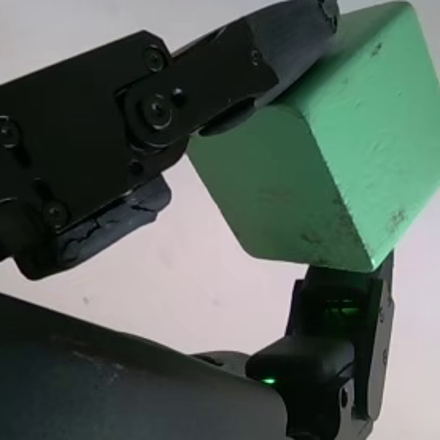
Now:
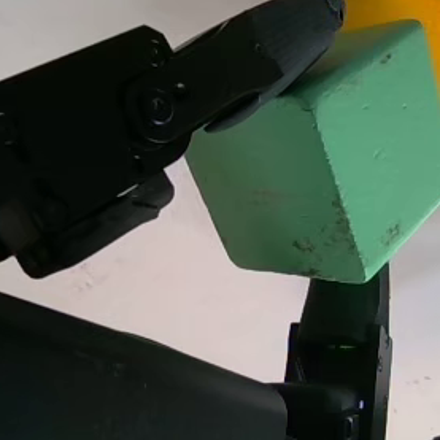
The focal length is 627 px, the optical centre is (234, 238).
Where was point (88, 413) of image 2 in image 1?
on the gripper
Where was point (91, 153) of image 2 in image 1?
on the gripper
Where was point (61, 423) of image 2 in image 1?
on the gripper
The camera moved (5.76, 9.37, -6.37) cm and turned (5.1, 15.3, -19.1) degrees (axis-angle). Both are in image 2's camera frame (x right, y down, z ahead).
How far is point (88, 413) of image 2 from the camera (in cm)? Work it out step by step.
In image 1: it moves with the camera, so can't triangulate
Depth ≈ 6.6 cm
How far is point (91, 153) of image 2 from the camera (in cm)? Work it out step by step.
In image 1: it moves with the camera, so can't triangulate
Depth ≈ 8.7 cm
